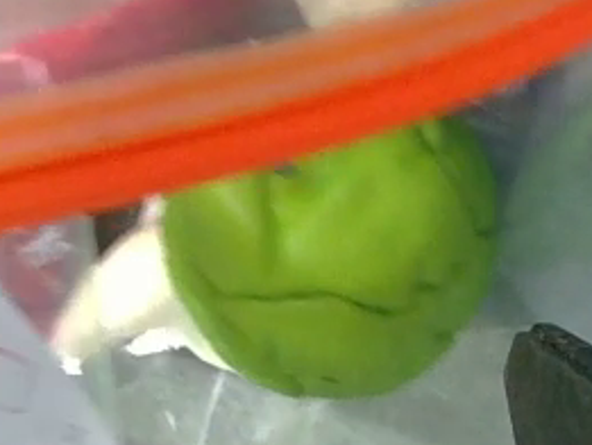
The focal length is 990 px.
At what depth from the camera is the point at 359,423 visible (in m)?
0.255

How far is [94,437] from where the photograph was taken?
0.306m

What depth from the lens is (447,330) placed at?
20.0cm

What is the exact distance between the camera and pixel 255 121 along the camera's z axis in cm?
10.4

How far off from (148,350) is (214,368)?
0.023 meters

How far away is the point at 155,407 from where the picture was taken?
292mm

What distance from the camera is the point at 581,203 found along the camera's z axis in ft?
0.703

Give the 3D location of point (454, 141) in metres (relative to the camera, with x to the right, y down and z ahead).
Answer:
(0.031, -0.016, 0.195)

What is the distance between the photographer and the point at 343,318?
0.191 m

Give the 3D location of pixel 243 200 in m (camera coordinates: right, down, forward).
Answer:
(-0.010, -0.004, 0.186)

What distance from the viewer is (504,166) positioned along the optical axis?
0.221 meters

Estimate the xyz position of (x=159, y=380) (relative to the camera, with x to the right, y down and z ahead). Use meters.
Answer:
(-0.040, 0.046, 0.289)

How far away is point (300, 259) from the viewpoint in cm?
18.7
